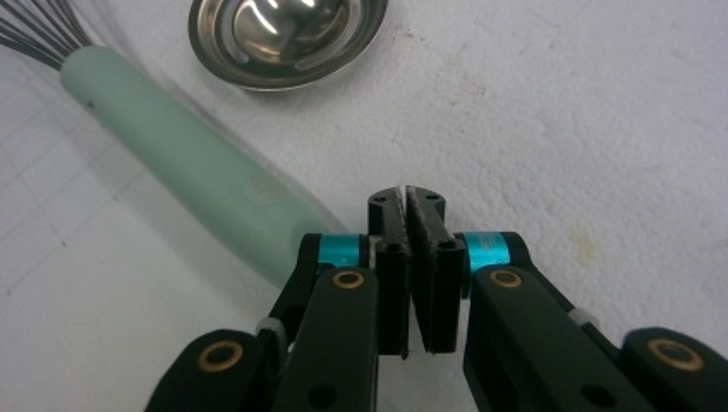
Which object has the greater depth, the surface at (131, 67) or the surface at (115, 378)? surface at (131, 67)
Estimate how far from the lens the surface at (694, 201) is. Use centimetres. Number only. 10.6
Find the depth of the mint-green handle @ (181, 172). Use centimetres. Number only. 12.3
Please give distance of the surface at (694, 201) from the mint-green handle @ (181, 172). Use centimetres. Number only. 15.6
